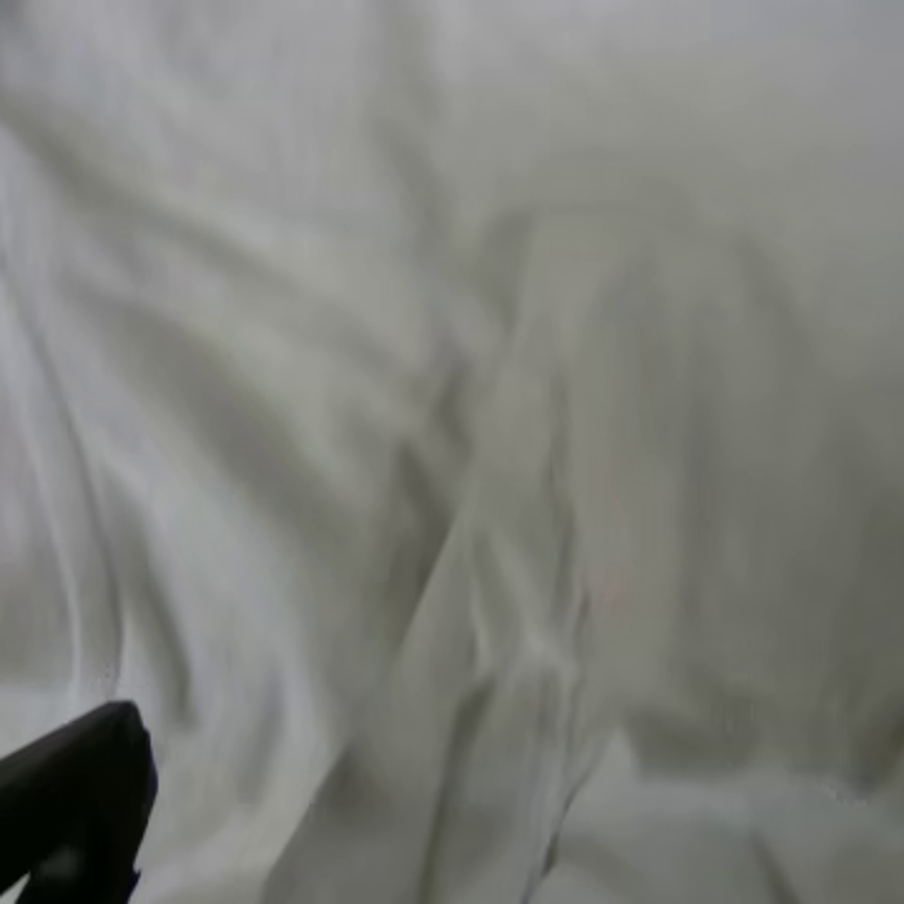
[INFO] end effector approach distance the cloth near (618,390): 6 centimetres
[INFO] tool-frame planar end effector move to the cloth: 1 centimetre to the right, then 2 centimetres up
